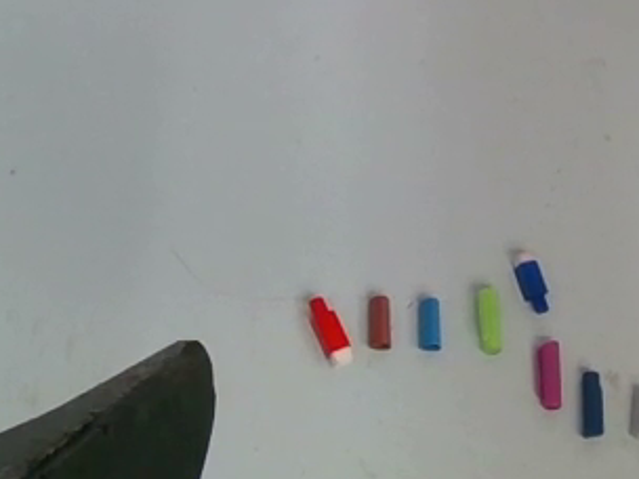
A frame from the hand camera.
Operator: Could you tell me how far apart the spot at pixel column 179, row 61 and the spot at pixel column 312, row 286 really are? I need it in centimetres.
Robot: 17
Operator: I'm wondering how far the spot at pixel column 19, row 242 is from the spot at pixel column 198, row 78. I need it in centimetres.
Robot: 15
Operator: Estimate the camera's range to the spot at pixel column 19, row 242. I need it in centimetres.
Robot: 51
Operator: How far back from the lens is the spot at pixel column 198, row 78? I need it in centimetres.
Robot: 58
Operator: The spot at pixel column 349, row 43 vs the spot at pixel column 312, row 286: is the first one nearer the camera? Return a boolean.
Robot: false
Operator: Range to the spot at pixel column 179, row 61? I need it in centimetres.
Robot: 58
Operator: What distance is the spot at pixel column 478, row 339 from the camera at? I need it in centimetres.
Robot: 54
